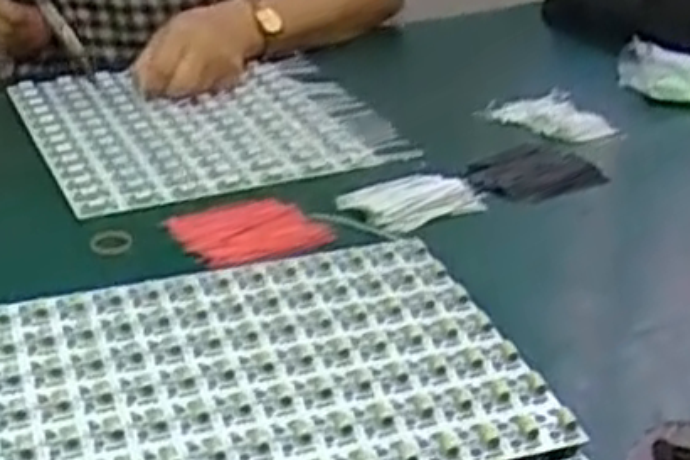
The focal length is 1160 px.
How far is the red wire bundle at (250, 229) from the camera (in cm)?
82.3
